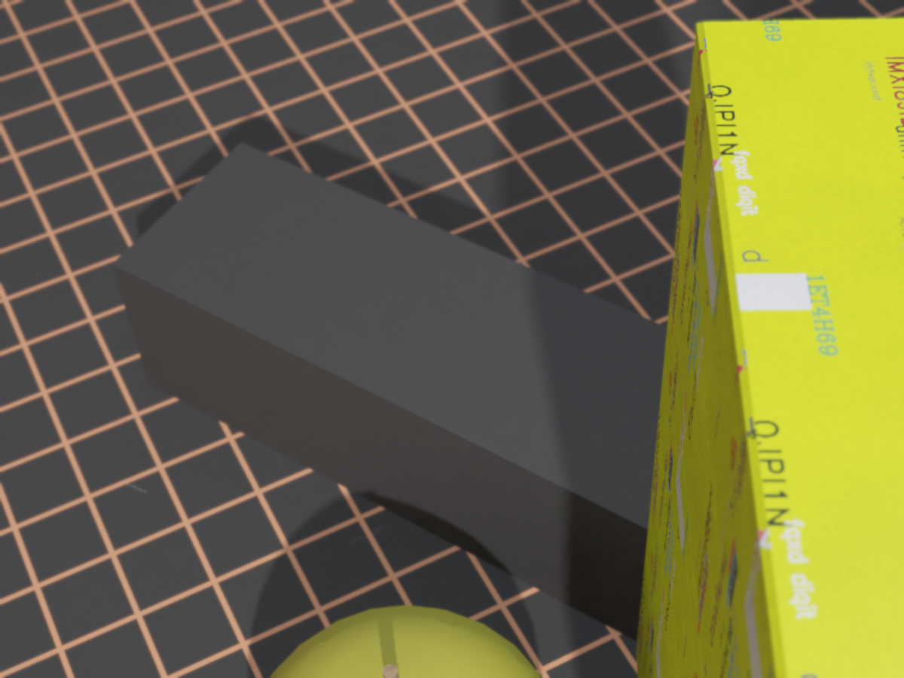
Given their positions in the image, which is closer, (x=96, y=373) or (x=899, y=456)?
(x=899, y=456)

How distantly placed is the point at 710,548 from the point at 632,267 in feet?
0.705

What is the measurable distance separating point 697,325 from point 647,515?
101mm

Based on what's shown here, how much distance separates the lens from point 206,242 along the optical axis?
0.345 metres

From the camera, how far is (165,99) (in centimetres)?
44.6

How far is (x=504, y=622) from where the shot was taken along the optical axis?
326mm

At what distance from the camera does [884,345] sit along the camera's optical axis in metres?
0.157

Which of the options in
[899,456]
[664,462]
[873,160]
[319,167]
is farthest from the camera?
[319,167]

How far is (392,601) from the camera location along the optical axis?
0.331m

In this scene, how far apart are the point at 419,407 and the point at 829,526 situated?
0.173m

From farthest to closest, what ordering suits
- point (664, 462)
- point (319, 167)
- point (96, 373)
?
point (319, 167), point (96, 373), point (664, 462)

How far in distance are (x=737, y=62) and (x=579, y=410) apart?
0.427 feet

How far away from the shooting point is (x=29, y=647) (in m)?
0.327

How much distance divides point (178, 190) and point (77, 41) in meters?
0.079

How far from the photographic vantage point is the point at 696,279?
0.647 feet

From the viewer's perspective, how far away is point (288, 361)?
32.5 centimetres

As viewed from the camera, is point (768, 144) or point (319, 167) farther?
point (319, 167)

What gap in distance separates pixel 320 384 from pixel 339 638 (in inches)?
2.82

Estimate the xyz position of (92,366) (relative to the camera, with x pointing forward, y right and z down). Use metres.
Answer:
(0.379, -0.090, 0.007)

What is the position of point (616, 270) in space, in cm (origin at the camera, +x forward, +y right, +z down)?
(39.2, 4.3, -1.8)

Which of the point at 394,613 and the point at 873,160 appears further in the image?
the point at 394,613

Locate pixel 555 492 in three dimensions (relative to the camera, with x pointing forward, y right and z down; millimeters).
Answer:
(299, 21, 30)

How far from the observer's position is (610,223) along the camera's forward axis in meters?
0.404
